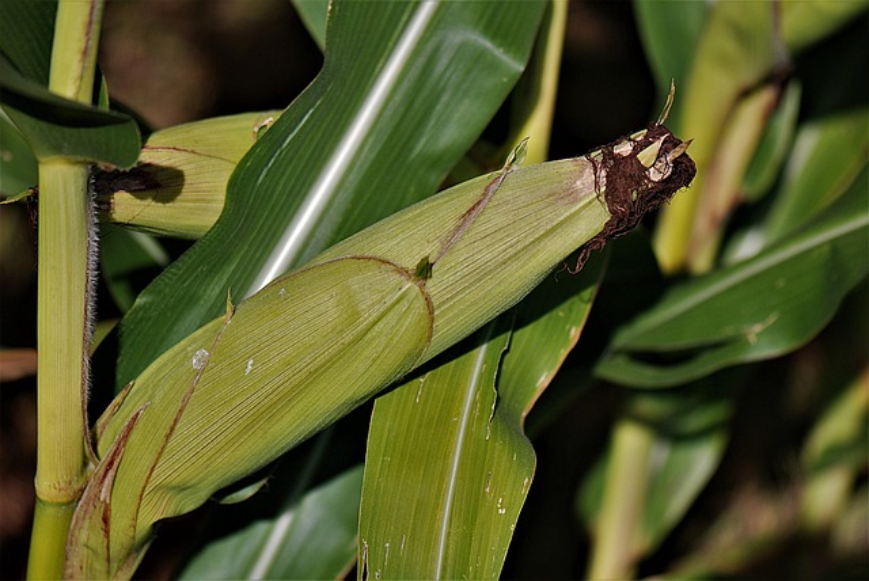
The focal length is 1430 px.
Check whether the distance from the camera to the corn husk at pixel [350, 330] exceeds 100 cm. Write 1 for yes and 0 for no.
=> 0
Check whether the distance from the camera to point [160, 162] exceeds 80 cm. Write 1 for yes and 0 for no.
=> 0
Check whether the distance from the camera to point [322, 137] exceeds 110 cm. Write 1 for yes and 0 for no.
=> 0
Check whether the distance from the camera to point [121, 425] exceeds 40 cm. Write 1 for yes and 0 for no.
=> 1
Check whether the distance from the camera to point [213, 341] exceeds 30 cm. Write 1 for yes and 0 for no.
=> 1
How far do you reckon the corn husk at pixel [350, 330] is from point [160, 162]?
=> 10.3 cm
